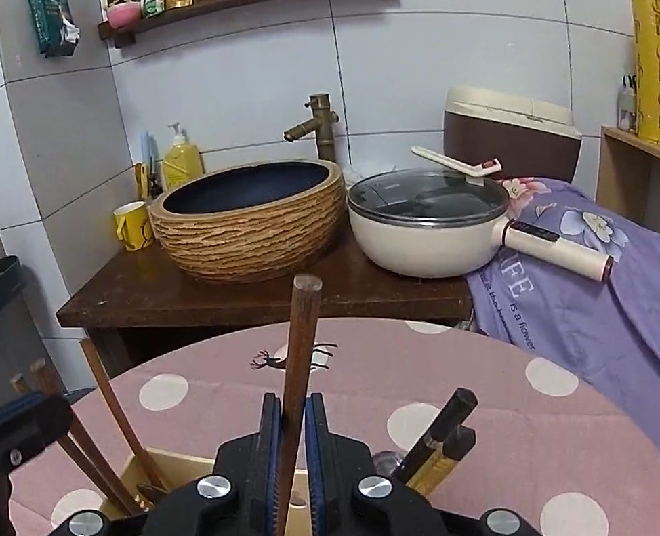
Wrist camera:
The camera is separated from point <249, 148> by 40in.
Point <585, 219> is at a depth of 23in.
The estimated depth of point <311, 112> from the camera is 38in.
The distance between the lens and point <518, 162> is 29in.
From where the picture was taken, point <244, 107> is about 38in away.
